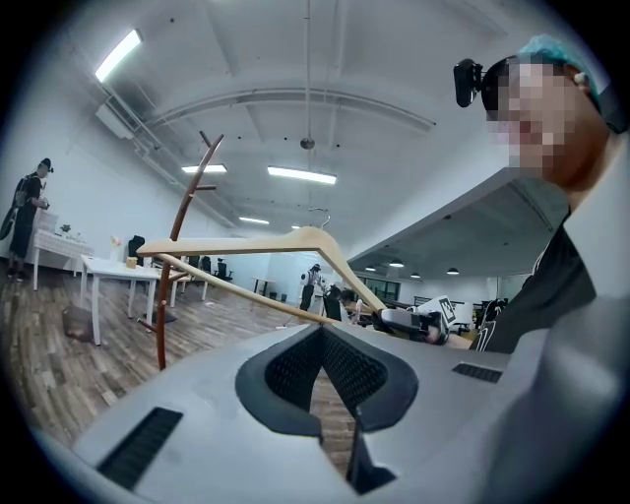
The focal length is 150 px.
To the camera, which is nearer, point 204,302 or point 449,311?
point 449,311

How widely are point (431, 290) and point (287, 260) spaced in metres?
6.53

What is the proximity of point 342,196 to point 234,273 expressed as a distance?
4.79m

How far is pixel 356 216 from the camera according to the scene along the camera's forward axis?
5.16 m

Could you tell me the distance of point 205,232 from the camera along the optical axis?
4.60 m

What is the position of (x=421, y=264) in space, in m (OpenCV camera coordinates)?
(4.634, 0.608, 5.813)

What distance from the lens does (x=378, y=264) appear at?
233.63 inches

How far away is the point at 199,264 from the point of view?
4372 millimetres

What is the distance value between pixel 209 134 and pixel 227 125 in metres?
0.63

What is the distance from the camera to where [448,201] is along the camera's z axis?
1.27 metres

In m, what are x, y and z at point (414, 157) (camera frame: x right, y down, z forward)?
(1.592, -1.517, 1.943)

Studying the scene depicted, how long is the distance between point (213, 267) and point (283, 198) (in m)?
3.79

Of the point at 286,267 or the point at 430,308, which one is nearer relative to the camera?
the point at 430,308

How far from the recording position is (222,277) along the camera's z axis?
510.6cm

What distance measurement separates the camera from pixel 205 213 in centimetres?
446.3

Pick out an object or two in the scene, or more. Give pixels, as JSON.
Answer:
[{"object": "hanger", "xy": [286, 242]}, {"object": "coat rack", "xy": [173, 259]}]

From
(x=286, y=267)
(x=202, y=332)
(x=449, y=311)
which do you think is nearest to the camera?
(x=449, y=311)

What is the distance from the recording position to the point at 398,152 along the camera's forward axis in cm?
227.7
